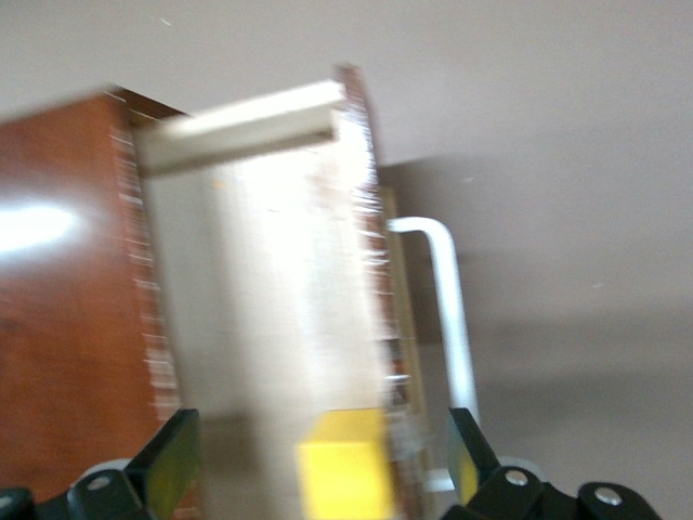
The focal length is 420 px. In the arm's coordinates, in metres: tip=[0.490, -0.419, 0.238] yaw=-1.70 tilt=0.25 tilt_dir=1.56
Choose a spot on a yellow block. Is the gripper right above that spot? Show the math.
Yellow block: at (344, 476)
Where the gripper would land: (403, 299)
Error right in the image ≈ -0.007 m
Error up in the image ≈ -0.057 m
Image right, in the arm's axes = (cos(yaw), sin(yaw)) = (cos(-1.70), sin(-1.70)) = (-0.129, -0.992)
Image up, in the arm's axes = (-sin(yaw), cos(yaw)) = (0.992, -0.129)
Move = error right × image right + error up × image up = -0.007 × (-0.129, -0.992) + (-0.057) × (0.992, -0.129) = (-0.056, 0.014) m
Goal = tip + move = (0.490, -0.419) + (-0.056, 0.014) = (0.434, -0.405) m
Length of the move = √((-0.056)² + 0.014²) = 0.058 m
Lined up (within 0.02 m)? 0.058 ≥ 0.02, so no
